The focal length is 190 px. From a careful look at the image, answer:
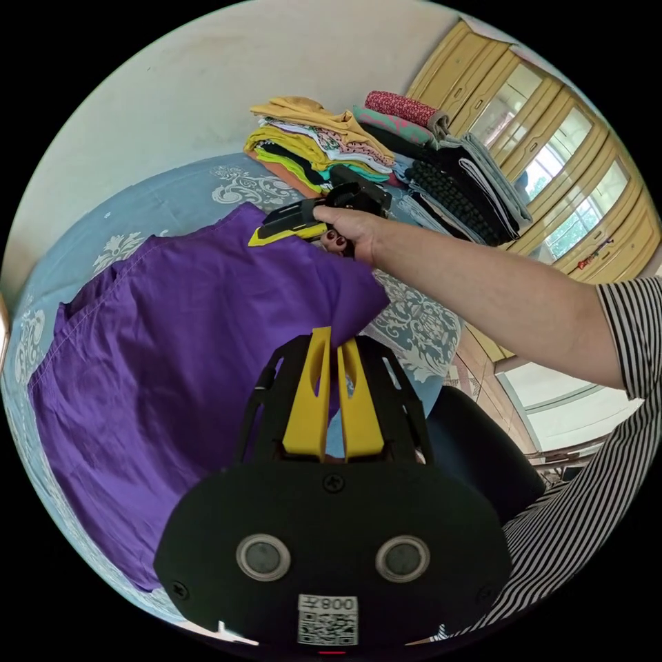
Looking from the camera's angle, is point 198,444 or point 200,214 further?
point 200,214

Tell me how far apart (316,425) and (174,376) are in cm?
19.6

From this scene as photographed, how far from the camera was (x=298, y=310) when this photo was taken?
25.2cm

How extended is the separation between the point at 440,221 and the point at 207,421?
74.7 cm

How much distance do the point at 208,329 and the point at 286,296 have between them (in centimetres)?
11.0

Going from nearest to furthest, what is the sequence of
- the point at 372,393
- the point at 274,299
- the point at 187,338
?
the point at 372,393 < the point at 187,338 < the point at 274,299

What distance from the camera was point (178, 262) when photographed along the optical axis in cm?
21.6

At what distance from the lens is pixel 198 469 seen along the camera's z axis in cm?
13.9

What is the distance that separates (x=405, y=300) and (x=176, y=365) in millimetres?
379

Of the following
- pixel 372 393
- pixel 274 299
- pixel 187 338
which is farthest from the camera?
pixel 274 299

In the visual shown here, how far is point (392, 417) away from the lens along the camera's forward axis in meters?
0.071

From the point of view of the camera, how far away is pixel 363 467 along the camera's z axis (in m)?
0.050

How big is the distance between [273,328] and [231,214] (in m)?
0.244

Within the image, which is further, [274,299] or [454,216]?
[454,216]

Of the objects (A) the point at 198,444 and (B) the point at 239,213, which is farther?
(B) the point at 239,213

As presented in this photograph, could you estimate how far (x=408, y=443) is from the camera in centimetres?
6.1

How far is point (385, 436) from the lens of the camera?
64 millimetres

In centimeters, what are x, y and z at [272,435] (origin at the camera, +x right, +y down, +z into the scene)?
(-2.2, 3.6, 6.4)

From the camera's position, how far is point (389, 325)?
31.5cm

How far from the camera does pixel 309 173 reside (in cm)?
35.3

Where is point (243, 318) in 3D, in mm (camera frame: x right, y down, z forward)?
(-113, -23, 233)

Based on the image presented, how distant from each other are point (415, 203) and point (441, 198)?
0.312 ft

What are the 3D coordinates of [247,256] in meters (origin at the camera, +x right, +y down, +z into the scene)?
(-0.129, -0.121, 0.266)
